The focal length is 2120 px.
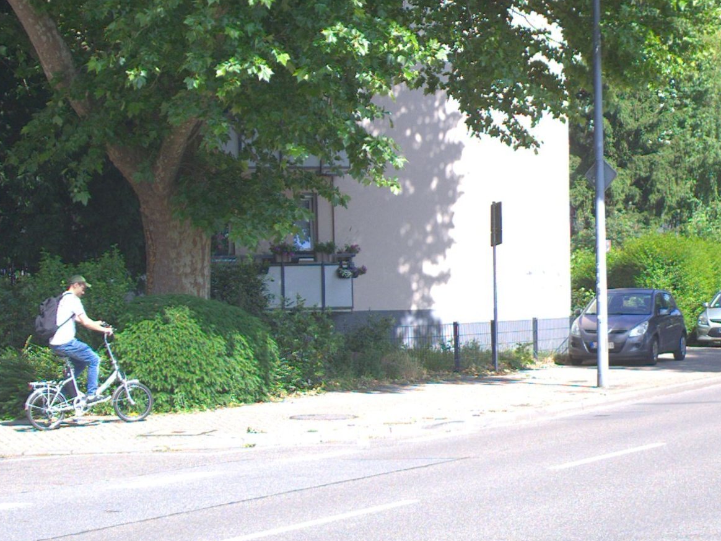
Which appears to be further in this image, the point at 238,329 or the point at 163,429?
the point at 238,329

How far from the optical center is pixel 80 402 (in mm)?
25440

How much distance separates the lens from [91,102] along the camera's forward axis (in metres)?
29.6

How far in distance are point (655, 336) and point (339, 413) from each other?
15.7 m

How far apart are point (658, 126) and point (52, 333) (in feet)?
173

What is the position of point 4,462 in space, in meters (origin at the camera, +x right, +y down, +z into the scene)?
(-3.61, 1.93, 21.53)

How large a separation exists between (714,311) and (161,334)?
96.3ft

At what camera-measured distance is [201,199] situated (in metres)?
29.6

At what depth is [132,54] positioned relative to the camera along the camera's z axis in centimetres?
2914

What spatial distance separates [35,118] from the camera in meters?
35.0

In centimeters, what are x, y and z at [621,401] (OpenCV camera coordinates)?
(365, 182, 2964)

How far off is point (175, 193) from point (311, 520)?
634 inches

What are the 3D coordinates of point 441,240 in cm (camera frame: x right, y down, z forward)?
(166, -62, 4363)

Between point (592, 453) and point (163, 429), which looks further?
point (163, 429)

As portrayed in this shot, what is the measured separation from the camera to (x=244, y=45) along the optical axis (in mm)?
24805

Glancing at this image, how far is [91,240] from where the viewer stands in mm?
34512

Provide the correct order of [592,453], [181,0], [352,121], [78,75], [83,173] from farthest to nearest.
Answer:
1. [83,173]
2. [78,75]
3. [352,121]
4. [181,0]
5. [592,453]

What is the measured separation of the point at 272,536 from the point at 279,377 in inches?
593

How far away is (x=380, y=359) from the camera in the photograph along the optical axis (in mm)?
33957

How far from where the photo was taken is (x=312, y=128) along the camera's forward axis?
26.3 meters

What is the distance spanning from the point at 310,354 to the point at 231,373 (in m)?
3.03

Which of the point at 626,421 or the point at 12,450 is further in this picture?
the point at 626,421

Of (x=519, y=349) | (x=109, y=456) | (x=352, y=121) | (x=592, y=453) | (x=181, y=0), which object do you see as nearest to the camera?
(x=592, y=453)
